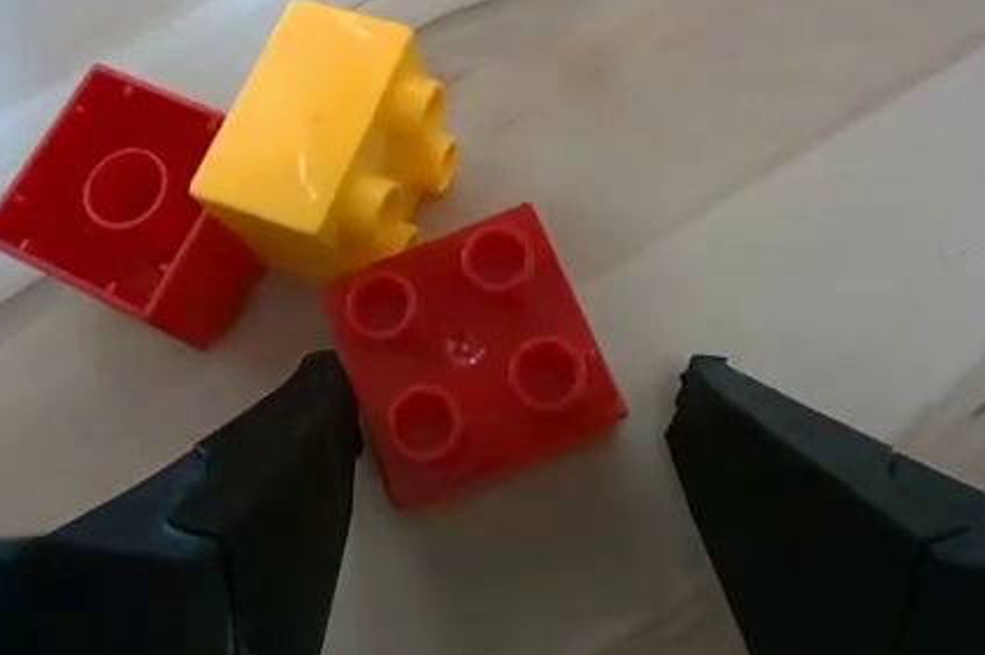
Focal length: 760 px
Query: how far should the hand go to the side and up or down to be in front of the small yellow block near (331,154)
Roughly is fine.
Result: 0.02 m to the left, 0.04 m up
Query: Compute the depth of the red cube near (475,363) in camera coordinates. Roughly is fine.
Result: around 0.09 m
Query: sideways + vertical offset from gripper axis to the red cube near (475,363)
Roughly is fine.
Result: 0.01 m to the left, 0.01 m up
